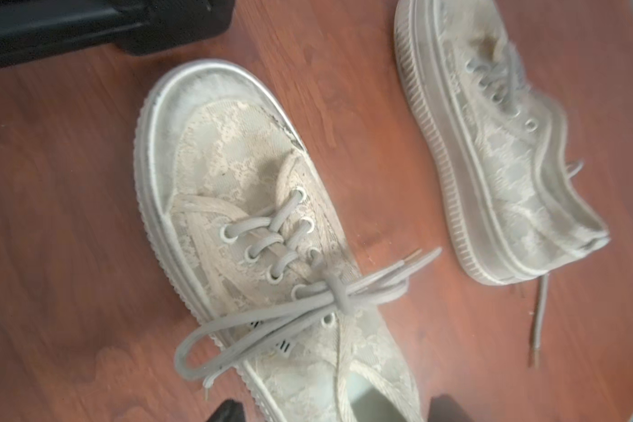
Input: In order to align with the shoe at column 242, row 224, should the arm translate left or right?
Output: left
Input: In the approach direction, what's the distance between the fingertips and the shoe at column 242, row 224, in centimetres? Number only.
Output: 7.5
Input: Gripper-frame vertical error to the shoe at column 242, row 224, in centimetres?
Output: up 2.4
